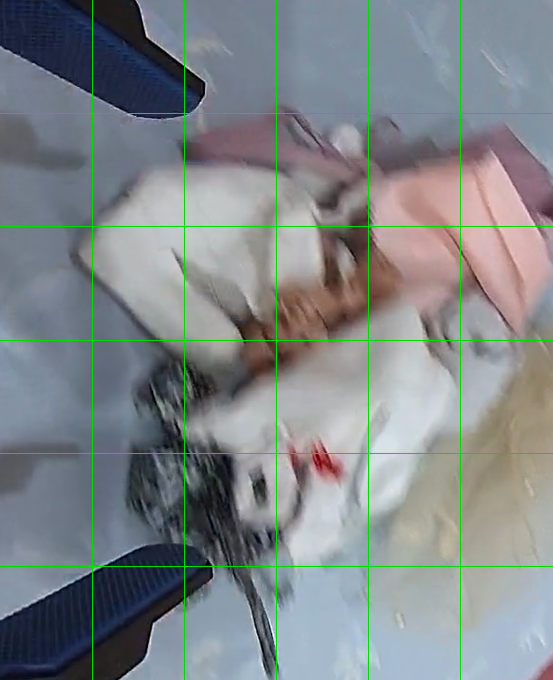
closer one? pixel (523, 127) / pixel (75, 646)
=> pixel (75, 646)
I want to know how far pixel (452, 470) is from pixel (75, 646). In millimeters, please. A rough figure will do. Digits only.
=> 225
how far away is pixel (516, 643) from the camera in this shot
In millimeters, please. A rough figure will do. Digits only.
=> 370
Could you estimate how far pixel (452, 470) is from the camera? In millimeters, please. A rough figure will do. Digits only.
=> 266
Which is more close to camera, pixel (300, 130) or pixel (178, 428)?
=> pixel (178, 428)
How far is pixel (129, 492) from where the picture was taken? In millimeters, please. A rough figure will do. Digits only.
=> 204
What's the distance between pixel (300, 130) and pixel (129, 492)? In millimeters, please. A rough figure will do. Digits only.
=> 159
